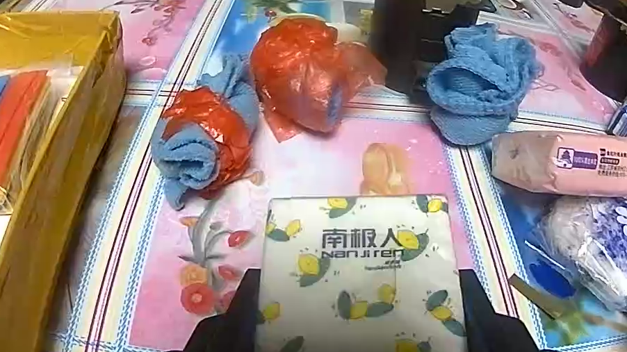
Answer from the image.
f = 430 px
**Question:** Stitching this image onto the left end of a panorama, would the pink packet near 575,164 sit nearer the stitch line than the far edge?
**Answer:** yes

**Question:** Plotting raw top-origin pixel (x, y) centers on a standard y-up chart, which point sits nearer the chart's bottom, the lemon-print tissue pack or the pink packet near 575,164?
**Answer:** the pink packet

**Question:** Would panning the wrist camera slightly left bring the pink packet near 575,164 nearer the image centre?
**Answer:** no

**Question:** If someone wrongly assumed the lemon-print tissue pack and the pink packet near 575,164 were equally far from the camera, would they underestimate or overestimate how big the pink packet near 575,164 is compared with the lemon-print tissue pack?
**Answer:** underestimate

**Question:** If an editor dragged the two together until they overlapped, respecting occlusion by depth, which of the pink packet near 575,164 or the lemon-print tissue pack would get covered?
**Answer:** the pink packet

